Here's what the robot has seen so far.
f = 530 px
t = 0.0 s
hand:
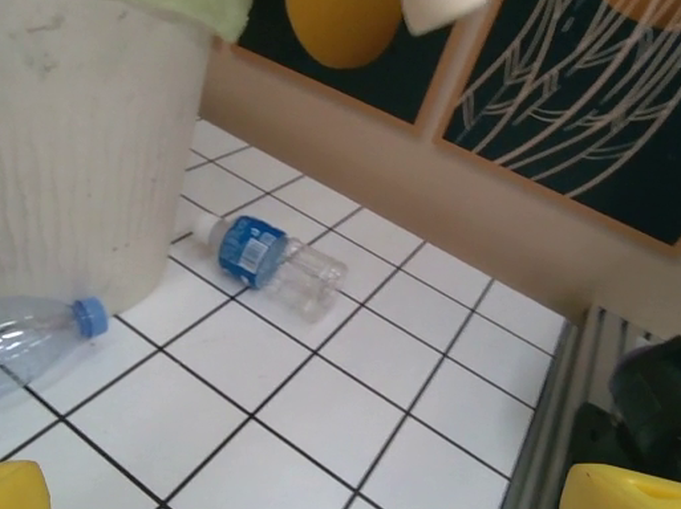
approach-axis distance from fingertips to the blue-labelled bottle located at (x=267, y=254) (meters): 0.401
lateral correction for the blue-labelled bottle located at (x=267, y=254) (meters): 0.032 left
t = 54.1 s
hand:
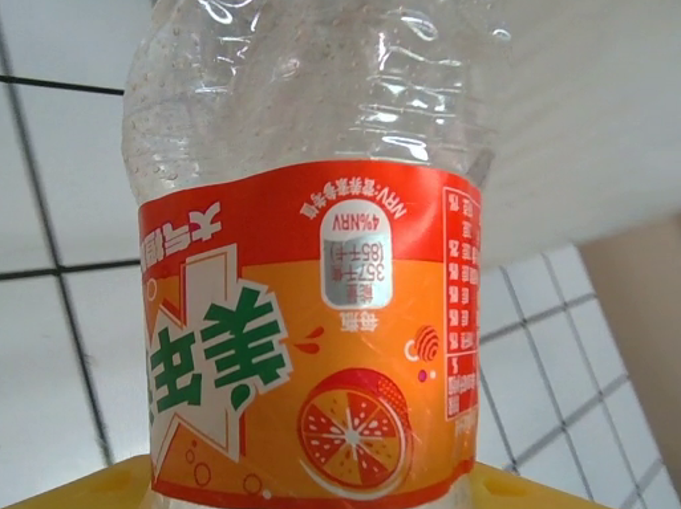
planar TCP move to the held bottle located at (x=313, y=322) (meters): 0.001 right; 0.041 up
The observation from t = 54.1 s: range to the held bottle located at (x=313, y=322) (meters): 0.064
